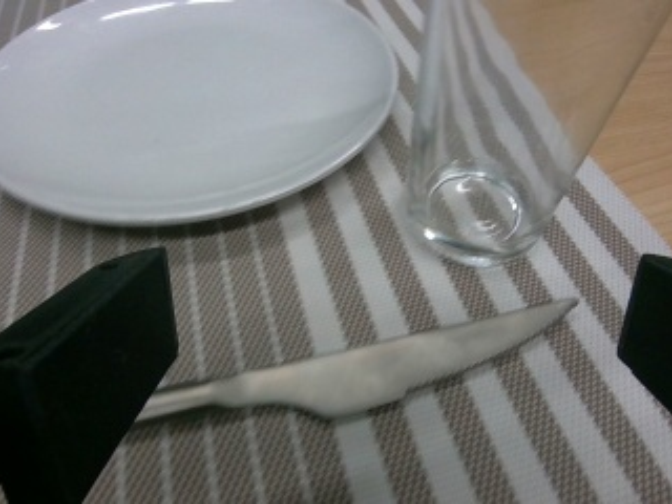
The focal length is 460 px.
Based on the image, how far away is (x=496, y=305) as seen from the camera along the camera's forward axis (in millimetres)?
167

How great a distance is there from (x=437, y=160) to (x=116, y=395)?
0.11 m

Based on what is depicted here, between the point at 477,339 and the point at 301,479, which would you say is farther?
the point at 477,339

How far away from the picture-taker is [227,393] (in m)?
0.14

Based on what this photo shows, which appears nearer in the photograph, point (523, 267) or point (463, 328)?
point (463, 328)

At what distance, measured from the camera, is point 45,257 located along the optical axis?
0.603ft

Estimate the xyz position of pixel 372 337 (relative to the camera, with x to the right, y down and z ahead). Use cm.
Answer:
(1.3, 3.0, 16.0)

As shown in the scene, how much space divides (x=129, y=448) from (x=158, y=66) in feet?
0.67

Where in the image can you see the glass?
(477, 198)

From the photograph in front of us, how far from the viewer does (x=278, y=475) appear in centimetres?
13.4

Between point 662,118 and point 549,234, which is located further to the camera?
point 662,118

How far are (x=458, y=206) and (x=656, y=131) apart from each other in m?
0.15

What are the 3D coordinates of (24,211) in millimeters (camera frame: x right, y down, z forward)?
(-132, -17, 199)

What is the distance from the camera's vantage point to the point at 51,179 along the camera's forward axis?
0.644 feet

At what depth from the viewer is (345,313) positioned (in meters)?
0.17

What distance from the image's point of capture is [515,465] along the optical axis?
13.5 cm

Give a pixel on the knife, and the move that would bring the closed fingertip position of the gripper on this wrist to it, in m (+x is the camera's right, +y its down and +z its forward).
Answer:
(362, 372), offset (-0.006, 0.032, 0.035)

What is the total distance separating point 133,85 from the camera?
249 millimetres

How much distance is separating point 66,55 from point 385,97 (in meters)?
0.18
